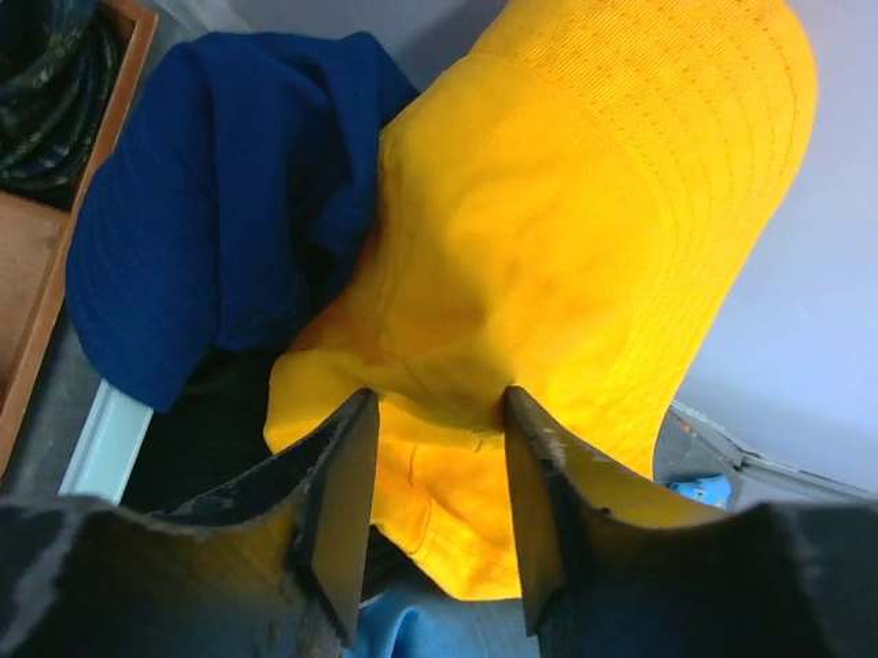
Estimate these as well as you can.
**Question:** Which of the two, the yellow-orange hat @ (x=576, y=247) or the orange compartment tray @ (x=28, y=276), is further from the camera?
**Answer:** the orange compartment tray

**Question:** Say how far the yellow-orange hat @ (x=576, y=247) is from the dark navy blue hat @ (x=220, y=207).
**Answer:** about 0.088 metres

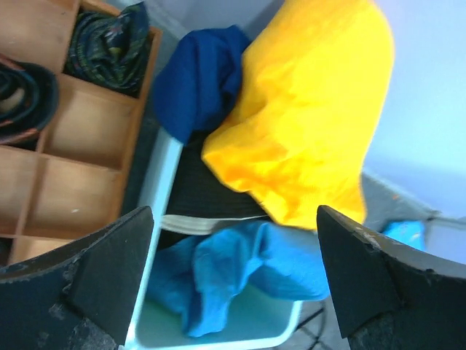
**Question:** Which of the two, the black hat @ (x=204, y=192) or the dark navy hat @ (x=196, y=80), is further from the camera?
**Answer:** the black hat

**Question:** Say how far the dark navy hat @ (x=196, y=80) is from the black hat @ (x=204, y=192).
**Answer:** about 0.104 metres

